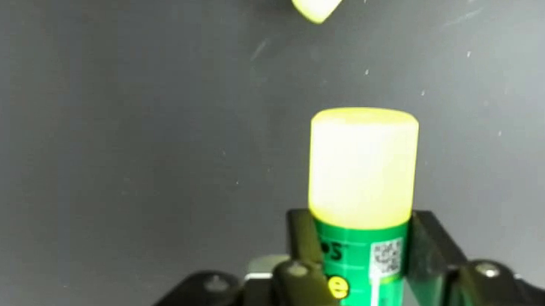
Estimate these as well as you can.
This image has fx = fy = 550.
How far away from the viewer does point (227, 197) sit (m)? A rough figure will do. 0.32 m
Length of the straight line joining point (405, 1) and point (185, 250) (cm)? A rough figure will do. 19 cm
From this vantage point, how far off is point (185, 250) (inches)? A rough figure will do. 13 in
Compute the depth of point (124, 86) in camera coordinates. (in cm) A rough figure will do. 31 cm
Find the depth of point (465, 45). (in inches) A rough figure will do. 12 in
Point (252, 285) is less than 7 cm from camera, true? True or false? false
